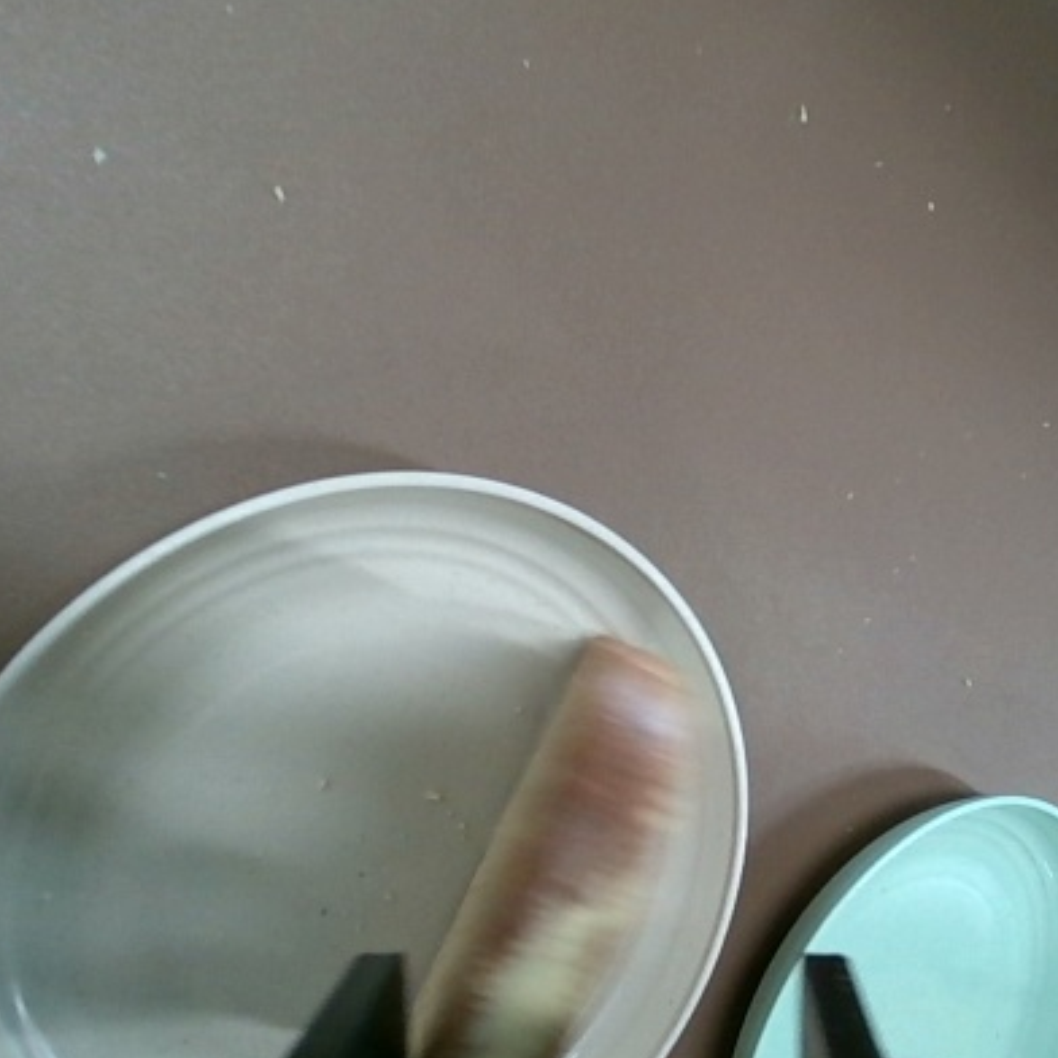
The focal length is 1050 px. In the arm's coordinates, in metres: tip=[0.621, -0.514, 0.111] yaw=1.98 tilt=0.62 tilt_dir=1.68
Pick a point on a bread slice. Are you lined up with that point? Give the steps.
Bread slice: at (565, 870)
Where the gripper would land if it went straight down: (583, 985)
Gap right in the picture ≈ 0.003 m
Gap up in the picture ≈ 0.015 m
Picture right, in the arm's axes = (cos(yaw), sin(yaw)) = (cos(1.98), sin(1.98)) = (-0.398, 0.917)
Picture up, in the arm's axes = (-sin(yaw), cos(yaw)) = (-0.917, -0.398)
Move = gap right · picture right + gap up · picture up = 0.003 · (-0.398, 0.917) + 0.015 · (-0.917, -0.398) = (-0.015, -0.003) m
Goal = tip + move = (0.621, -0.514) + (-0.015, -0.003) = (0.606, -0.517) m
Distance to move = √((-0.015)² + (-0.003)²) = 0.015 m
Lined up (within 0.02 m)? 0.015 < 0.02, so yes
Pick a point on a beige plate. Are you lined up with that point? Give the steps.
Beige plate: at (201, 759)
Where the gripper would land if it went straight down: (583, 985)
Gap right in the picture ≈ -0.036 m
Gap up in the picture ≈ 0.013 m
Picture right, in the arm's axes = (cos(yaw), sin(yaw)) = (cos(1.98), sin(1.98)) = (-0.398, 0.917)
Picture up, in the arm's axes = (-sin(yaw), cos(yaw)) = (-0.917, -0.398)
Move = gap right · picture right + gap up · picture up = -0.036 · (-0.398, 0.917) + 0.013 · (-0.917, -0.398) = (0.002, -0.038) m
Goal = tip + move = (0.621, -0.514) + (0.002, -0.038) = (0.623, -0.552) m
Distance to move = √(0.002² + (-0.038)²) = 0.038 m
Lined up (within 0.02 m)? 0.038 ≥ 0.02, so no
